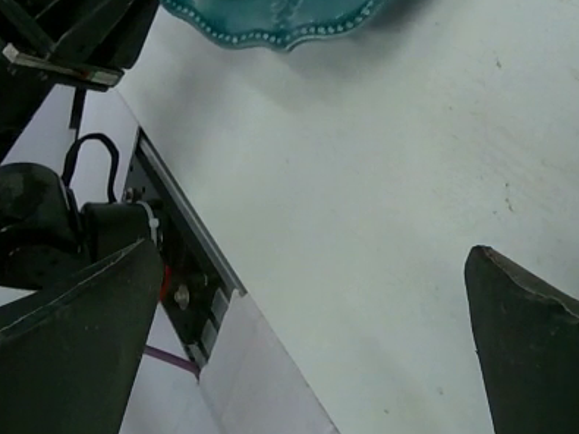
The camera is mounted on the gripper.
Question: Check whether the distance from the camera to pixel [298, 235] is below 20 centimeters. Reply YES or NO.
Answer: NO

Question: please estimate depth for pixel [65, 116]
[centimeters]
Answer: About 73.6 centimeters from the camera.

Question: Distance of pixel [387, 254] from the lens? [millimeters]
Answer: It's roughly 274 millimeters from the lens.

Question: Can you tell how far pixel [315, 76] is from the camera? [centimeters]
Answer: Roughly 32.5 centimeters from the viewpoint.

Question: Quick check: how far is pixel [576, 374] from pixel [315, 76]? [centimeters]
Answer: Best guess: 26.3 centimeters.

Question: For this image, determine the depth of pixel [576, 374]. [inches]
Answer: It's about 3.4 inches away.

